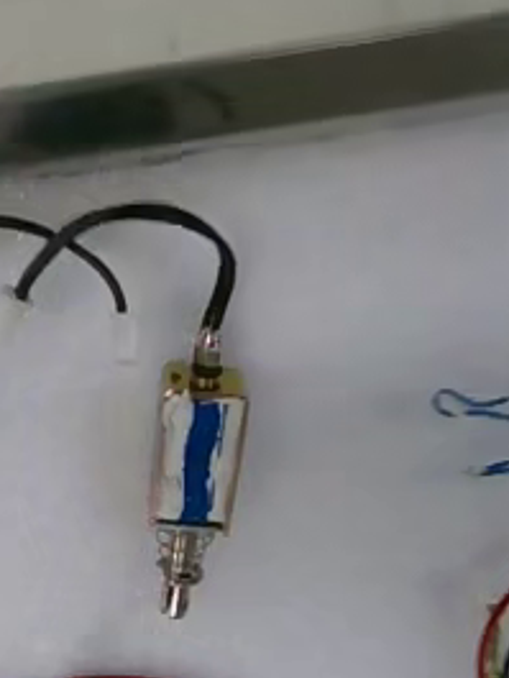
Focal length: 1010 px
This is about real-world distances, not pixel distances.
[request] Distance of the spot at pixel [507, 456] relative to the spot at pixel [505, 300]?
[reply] 1.4 inches
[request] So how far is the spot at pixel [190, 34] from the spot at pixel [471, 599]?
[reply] 5.4 inches
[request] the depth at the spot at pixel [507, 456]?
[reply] 8.8 inches
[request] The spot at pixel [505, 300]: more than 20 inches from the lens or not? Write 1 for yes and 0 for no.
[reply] 0
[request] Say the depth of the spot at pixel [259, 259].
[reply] 7.8 inches
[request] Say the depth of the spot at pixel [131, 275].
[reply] 7.7 inches
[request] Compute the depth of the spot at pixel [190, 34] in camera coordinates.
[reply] 7.2 inches
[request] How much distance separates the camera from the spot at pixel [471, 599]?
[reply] 9.2 inches
